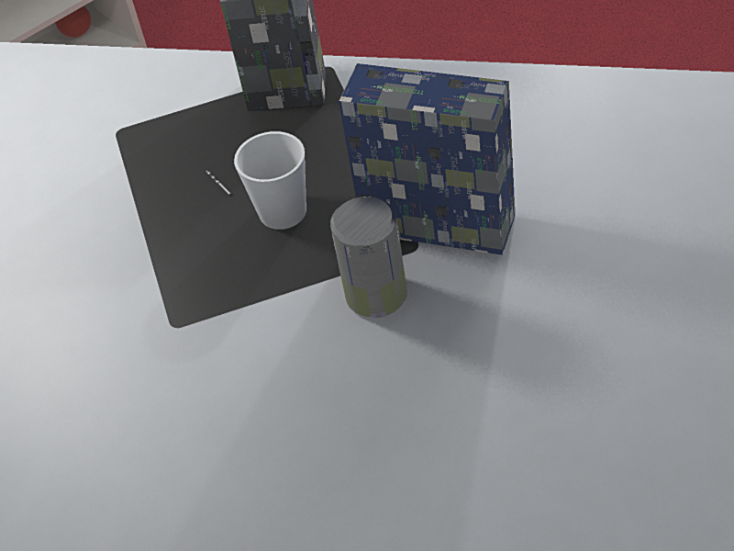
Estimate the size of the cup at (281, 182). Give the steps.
True span ≈ 10.7 cm
Opposite edges: (258, 134), (299, 221)
Span in pixels = sqrt((299 - 258)^2 + (221 - 134)^2) = 96 px
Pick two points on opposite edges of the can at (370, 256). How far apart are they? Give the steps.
True span ≈ 6.5 cm
Opposite edges: (337, 262), (401, 252)
Span in pixels = sqrt((401 - 337)^2 + (262 - 252)^2) = 65 px
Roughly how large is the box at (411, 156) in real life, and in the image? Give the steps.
True span ≈ 17.2 cm
Opposite edges: (347, 149), (512, 168)
Span in pixels = sqrt((512 - 347)^2 + (168 - 149)^2) = 166 px
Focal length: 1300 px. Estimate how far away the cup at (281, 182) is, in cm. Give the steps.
Distance from the camera = focal length * true span / span in pixels = 1300 * 10.7 / 96 = 144.9 cm
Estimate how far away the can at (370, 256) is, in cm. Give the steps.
Distance from the camera = focal length * true span / span in pixels = 1300 * 6.5 / 65 = 130.0 cm
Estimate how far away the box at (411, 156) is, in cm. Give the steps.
Distance from the camera = focal length * true span / span in pixels = 1300 * 17.2 / 166 = 134.7 cm
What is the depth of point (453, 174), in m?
1.326
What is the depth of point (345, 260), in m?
1.303
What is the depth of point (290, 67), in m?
1.547
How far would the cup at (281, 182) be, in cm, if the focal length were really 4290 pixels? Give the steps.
Distance from the camera = focal length * true span / span in pixels = 4290 * 10.7 / 96 = 478.2 cm
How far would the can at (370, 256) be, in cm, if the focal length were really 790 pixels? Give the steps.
Distance from the camera = focal length * true span / span in pixels = 790 * 6.5 / 65 = 79.0 cm
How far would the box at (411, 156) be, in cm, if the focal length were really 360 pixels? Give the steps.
Distance from the camera = focal length * true span / span in pixels = 360 * 17.2 / 166 = 37.3 cm
